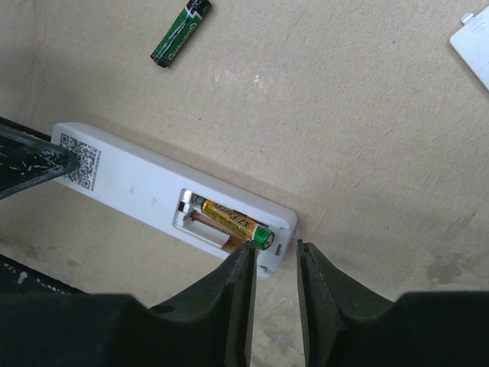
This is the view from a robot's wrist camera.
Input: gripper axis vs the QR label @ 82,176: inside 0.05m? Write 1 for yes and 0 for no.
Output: 0
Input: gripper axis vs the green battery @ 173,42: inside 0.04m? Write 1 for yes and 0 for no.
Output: 0
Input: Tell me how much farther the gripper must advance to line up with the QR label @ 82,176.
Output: Roughly 52mm ahead of the tips.
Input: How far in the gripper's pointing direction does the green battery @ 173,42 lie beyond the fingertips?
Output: Roughly 93mm ahead of the tips.
